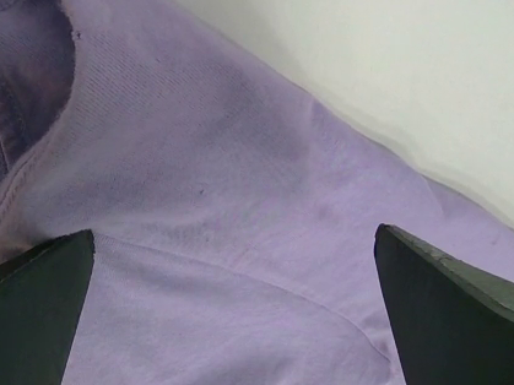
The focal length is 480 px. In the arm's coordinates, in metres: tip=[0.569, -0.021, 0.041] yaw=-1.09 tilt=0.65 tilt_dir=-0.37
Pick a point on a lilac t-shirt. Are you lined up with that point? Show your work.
Lilac t-shirt: pixel (65, 103)
Where the gripper would land, going straight down: (209, 214)
Offset right in the image ~ -0.040 m
Offset up in the image ~ 0.045 m
Image right, in the arm's axes = (cos(yaw), sin(yaw)) = (cos(-1.09), sin(-1.09)) = (0.462, -0.887)
Image up, in the arm's axes = (-sin(yaw), cos(yaw)) = (0.887, 0.462)
Move = offset right * image right + offset up * image up = -0.040 * (0.462, -0.887) + 0.045 * (0.887, 0.462) = (0.021, 0.056) m
Target = tip + move = (0.569, -0.021) + (0.021, 0.056) = (0.590, 0.035) m
Distance to move = sqrt(0.021**2 + 0.056**2) = 0.060 m
Lined up (within 0.02 m)? 0.060 >= 0.02, so no
